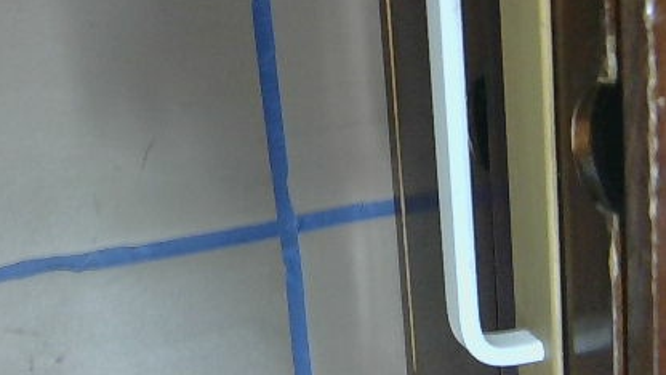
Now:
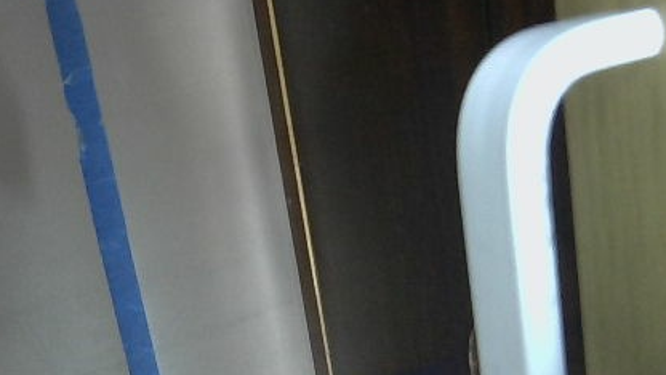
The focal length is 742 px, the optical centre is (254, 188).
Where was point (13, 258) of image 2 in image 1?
[206, 60]
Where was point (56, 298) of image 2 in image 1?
[229, 90]
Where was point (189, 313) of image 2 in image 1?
[310, 115]
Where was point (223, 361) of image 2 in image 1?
[329, 152]
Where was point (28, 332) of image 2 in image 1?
[210, 107]
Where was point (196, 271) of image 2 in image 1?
[317, 88]
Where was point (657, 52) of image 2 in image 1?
out of view
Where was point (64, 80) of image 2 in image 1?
out of view
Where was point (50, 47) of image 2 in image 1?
out of view
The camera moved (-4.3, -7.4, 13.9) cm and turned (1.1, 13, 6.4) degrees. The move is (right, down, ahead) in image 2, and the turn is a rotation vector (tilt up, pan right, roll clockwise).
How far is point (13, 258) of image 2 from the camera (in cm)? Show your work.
In image 1: (206, 60)
Lens distortion: small
With the camera's turn undone = (206, 60) rotated by (-1.1, -13, -6.4) degrees = (18, 85)
Disparity in y = 85 - 258 = -173 px
Pixels from centre = 85 - 188 = -103 px
Depth = (focal length · move down - pixels from centre · move ahead) / disparity = (742 · (-7.4) - (-103) · 13.9) / (-173) = (-5490.8 - (-1431.7)) / (-173) = -4059.1 / (-173) = 23.5 cm
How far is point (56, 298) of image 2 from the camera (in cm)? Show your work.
In image 1: (229, 90)
Lens distortion: small
With the camera's turn undone = (229, 90) rotated by (-1.1, -13, -6.4) degrees = (46, 114)
Disparity in y = 114 - 298 = -184 px
Pixels from centre = 114 - 188 = -74 px
Depth = (focal length · move down - pixels from centre · move ahead) / disparity = (742 · (-7.4) - (-74) · 13.9) / (-184) = (-5490.8 - (-1028.6)) / (-184) = -4462.2 / (-184) = 24.3 cm
